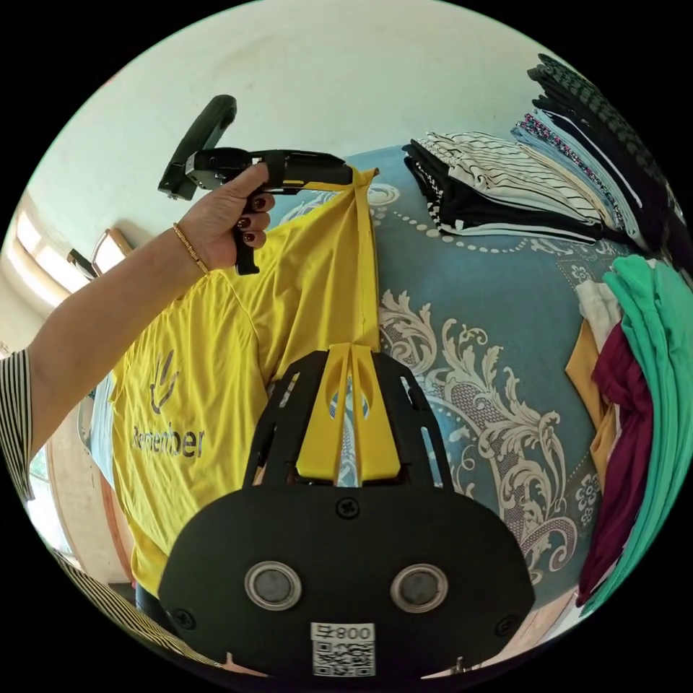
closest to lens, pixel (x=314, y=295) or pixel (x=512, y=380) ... Pixel (x=512, y=380)
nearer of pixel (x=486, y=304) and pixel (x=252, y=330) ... Pixel (x=486, y=304)
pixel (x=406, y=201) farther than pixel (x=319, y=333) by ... 7.9 centimeters
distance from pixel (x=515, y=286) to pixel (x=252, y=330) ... 37.9 centimeters
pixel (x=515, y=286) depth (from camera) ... 20.8 centimeters
